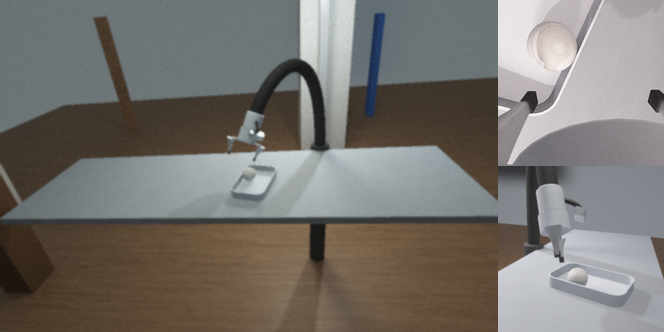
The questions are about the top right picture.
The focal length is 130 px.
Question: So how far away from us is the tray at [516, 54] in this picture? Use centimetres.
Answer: 15.9cm

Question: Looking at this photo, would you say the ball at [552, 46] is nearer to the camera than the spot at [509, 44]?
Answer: yes

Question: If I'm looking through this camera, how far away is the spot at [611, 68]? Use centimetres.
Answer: 23.3cm

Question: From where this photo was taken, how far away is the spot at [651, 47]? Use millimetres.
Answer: 268mm

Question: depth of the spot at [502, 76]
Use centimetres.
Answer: 15.8cm

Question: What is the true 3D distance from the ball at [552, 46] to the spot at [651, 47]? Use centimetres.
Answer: 23.3cm

